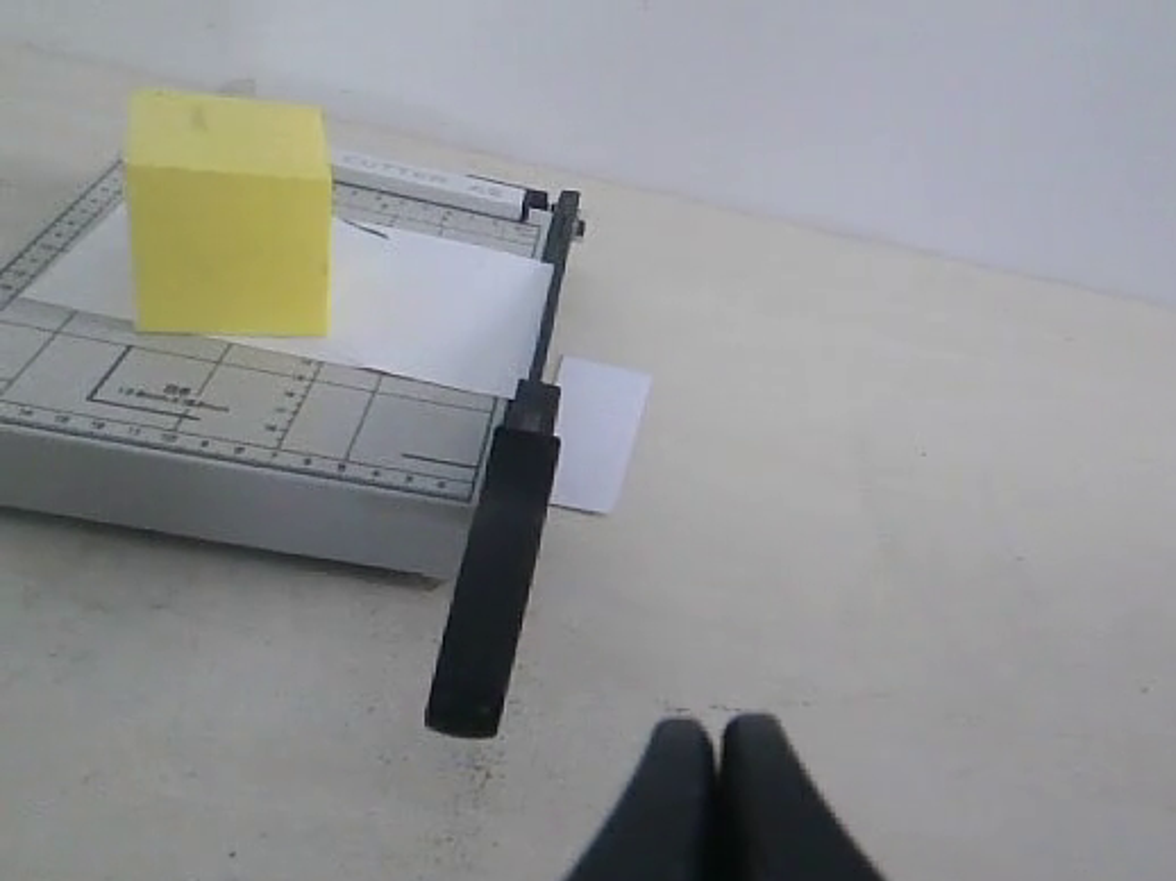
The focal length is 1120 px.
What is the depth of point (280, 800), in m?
0.30
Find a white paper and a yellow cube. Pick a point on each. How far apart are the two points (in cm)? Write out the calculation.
White paper: at (432, 307), depth ~ 42.9 cm
Yellow cube: at (230, 175), depth ~ 35.2 cm
Difference in the image plane ~ 5.1 cm
Depth difference = 42.9 - 35.2 = 7.7 cm
Straight-line distance = sqrt(difference in the image plane**2 + depth difference**2) = sqrt(5.1**2 + 7.7**2) = 9.2 cm
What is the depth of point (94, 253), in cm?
40.4
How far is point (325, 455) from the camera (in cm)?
35.0
